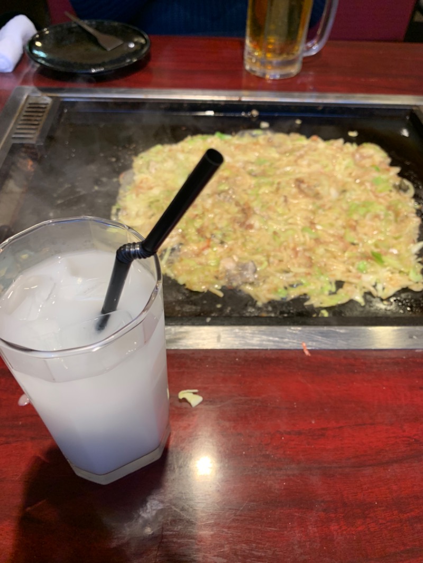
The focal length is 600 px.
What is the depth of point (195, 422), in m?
0.53
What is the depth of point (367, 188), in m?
0.75
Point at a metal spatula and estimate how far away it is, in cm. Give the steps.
Location: (98, 35)
Endpoints: (65, 13), (118, 46)
Span in the image = sqrt((118 - 65)^2 + (46 - 13)^2) = 62 px
Physical span ≈ 9.3 cm
Depth = focal length * physical span / span in the image = 600 * 9.3 / 62 = 90.0 cm
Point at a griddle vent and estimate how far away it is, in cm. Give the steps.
Location: (31, 120)
Endpoints: (18, 142), (45, 98)
Span in the image = sqrt((45 - 18)^2 + (142 - 98)^2) = 52 px
Physical span ≈ 6.8 cm
Depth = focal length * physical span / span in the image = 600 * 6.8 / 52 = 78.5 cm
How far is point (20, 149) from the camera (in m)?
0.76
